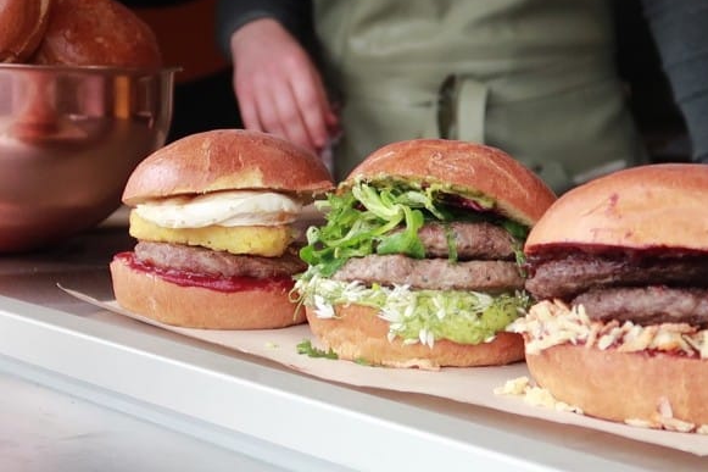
> How far into the scene is the bun bottom located at (670, 386), counting from the camera?
Options: 43.5 centimetres | 207.6 centimetres | 73.2 centimetres | 123.3 centimetres
73.2 centimetres
> Which is closest to the camera between the sesame-free bun located at (686, 215) and the burger with greens located at (423, 256)?
Options: the burger with greens | the sesame-free bun
the sesame-free bun
> how far away is the burger located at (670, 298) from the camera in this shot
Options: 38.5 centimetres | 74.6 centimetres
74.6 centimetres
> How long would a straight line from the beef patty located at (691, 305) to the bun bottom located at (670, 386) be?
Options: 3.5 centimetres | 7.4 centimetres | 2.4 centimetres | 5.1 centimetres
3.5 centimetres
